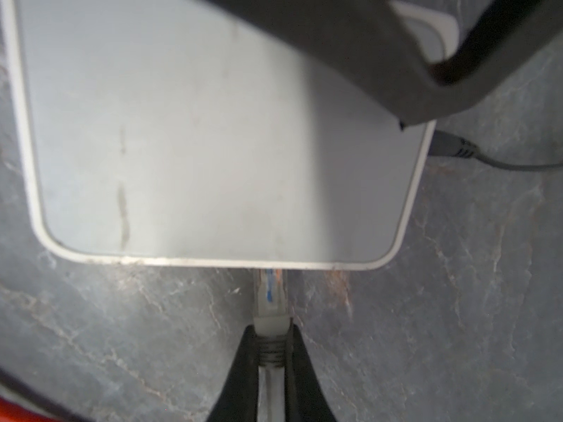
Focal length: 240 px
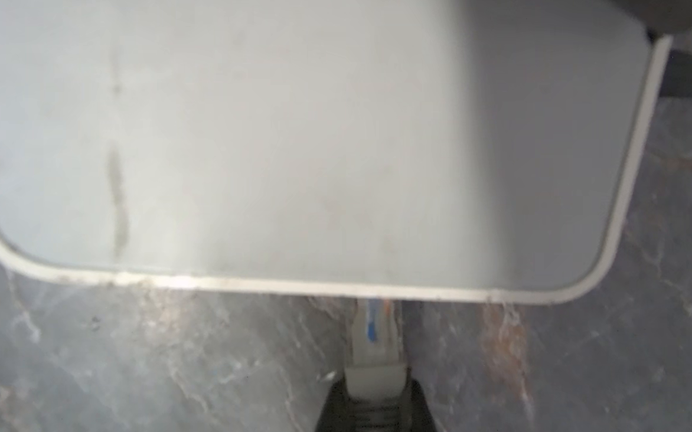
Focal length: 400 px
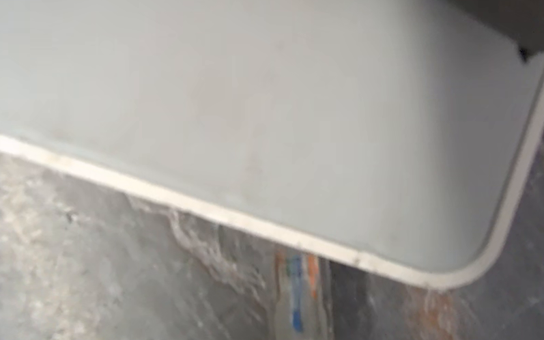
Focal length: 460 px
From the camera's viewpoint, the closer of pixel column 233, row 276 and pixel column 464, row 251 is pixel column 464, row 251.
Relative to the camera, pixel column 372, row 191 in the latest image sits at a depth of 7.2 cm.
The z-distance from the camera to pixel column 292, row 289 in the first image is 10.4 cm.
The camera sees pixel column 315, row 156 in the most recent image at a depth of 7.1 cm.
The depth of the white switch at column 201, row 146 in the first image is 5.9 cm.
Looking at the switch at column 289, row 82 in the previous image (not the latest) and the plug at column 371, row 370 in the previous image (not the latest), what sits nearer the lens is the switch.
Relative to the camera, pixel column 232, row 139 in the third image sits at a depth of 7.0 cm.
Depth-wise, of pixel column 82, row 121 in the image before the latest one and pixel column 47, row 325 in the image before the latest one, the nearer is pixel column 82, row 121 in the image before the latest one.
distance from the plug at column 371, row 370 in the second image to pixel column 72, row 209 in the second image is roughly 6.3 cm
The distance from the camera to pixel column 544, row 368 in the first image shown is 16.6 cm.
